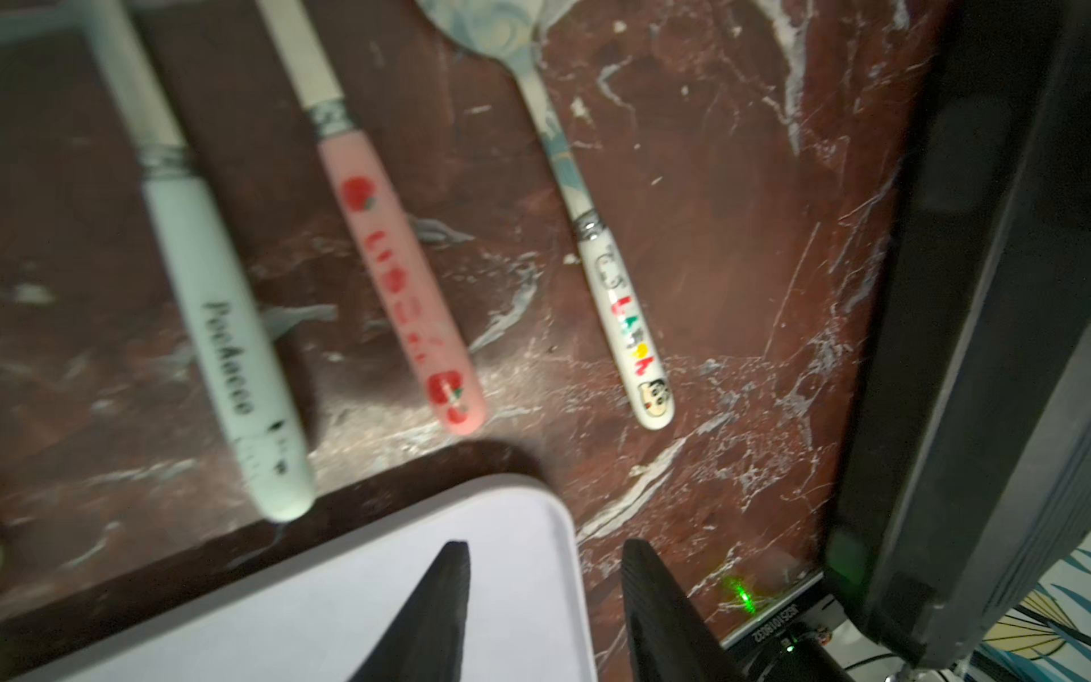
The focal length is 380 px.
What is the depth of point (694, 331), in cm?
15.8
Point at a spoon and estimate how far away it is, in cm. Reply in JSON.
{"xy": [490, 26], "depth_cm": 9.2}
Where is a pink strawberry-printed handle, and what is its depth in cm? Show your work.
Position in the image: (403, 278)
Edge pixels: (338, 135), (472, 432)
Apparent size = √((472 - 338)² + (432 - 135)²) = 326 px
Actual size ≈ 7.9 cm
Depth = focal length · actual size / apparent size = 380 · 7.9 / 326 = 9.2 cm
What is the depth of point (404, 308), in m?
0.096
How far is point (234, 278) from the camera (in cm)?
8.4
